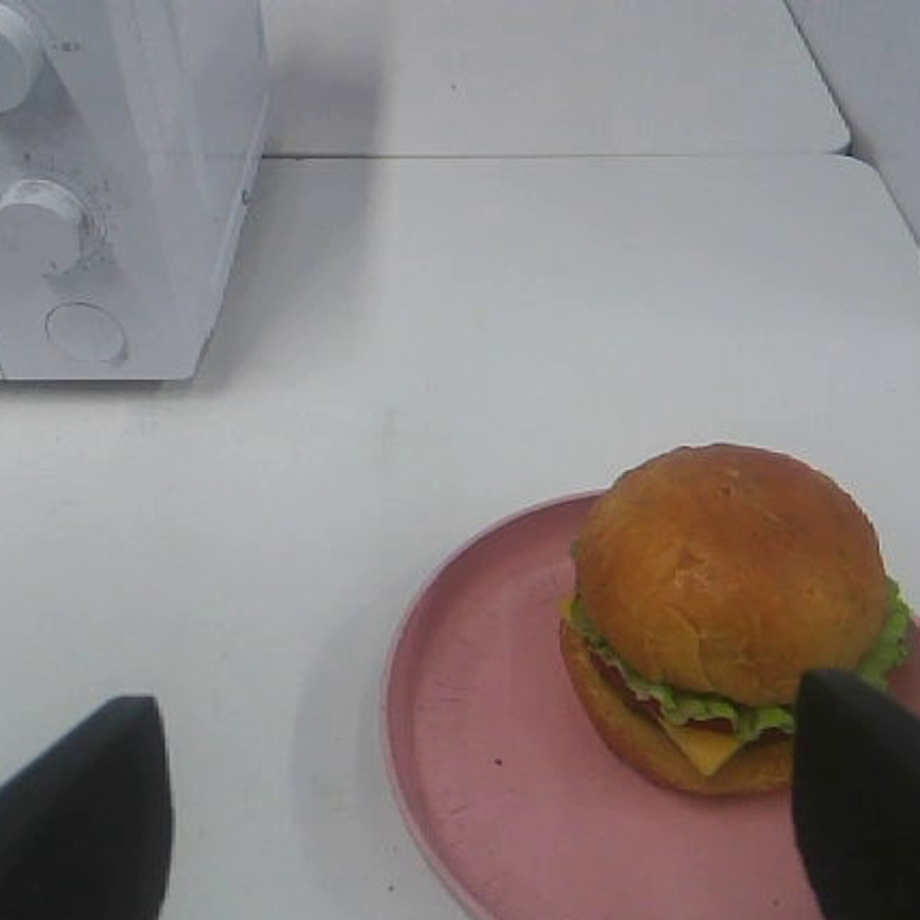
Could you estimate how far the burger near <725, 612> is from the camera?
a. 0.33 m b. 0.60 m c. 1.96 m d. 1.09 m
a. 0.33 m
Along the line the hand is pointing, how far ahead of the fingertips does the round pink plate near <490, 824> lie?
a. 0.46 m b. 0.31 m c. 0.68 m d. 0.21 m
d. 0.21 m
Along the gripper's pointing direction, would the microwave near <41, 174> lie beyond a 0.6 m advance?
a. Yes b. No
b. No
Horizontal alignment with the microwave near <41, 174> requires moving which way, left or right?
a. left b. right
a. left
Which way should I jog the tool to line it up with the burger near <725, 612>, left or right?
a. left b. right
b. right
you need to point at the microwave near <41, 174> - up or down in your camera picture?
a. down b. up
b. up
